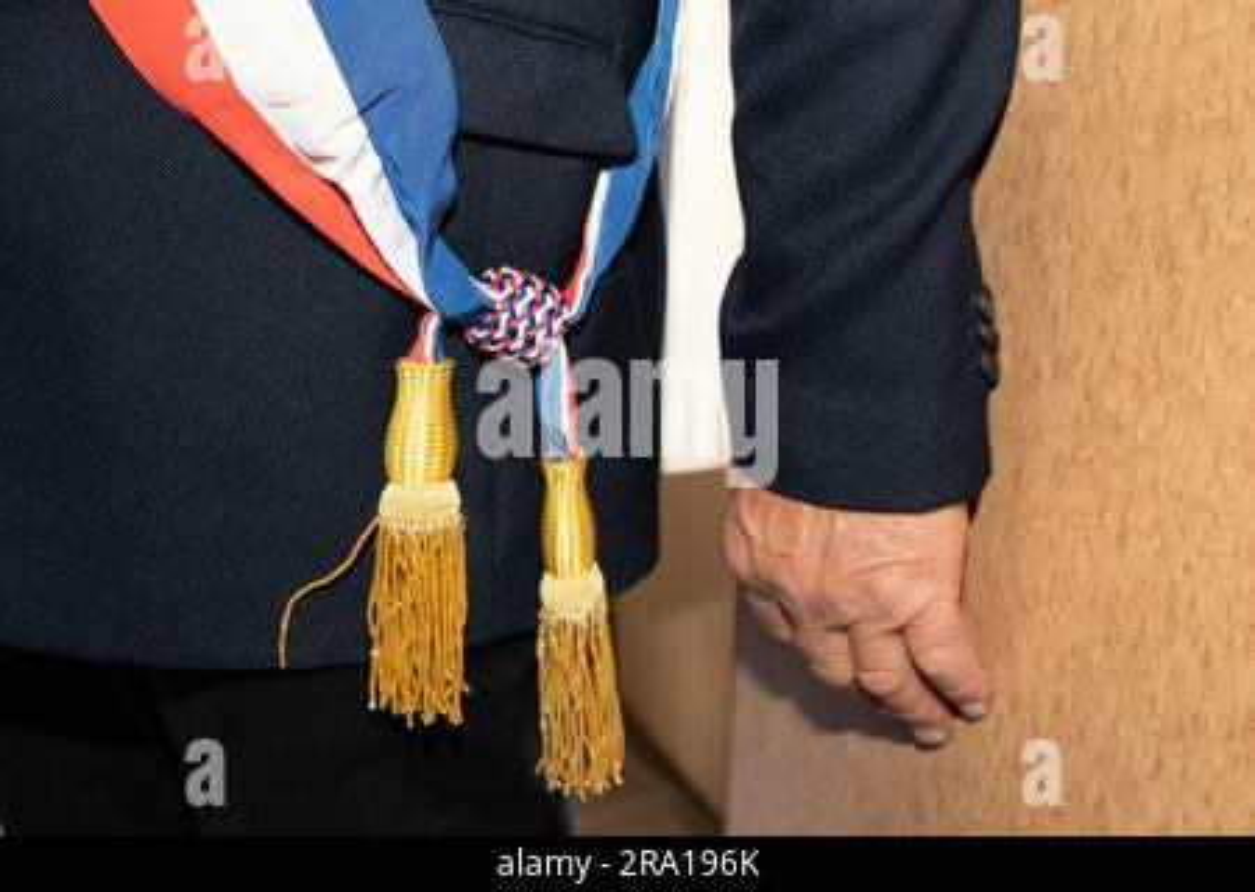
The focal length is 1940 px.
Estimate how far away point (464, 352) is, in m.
0.81
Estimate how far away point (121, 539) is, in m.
0.82
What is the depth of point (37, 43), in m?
0.75
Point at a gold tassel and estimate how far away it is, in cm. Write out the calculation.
Location: (419, 556)
Endpoints: (411, 726), (422, 363)
Size in pixels = sqrt((422 - 411)**2 + (726 - 363)**2) = 363 px
Physical size ~ 15.0 cm
Depth = focal length * physical size / size in pixels = 1940 * 15.0 / 363 = 80.2 cm
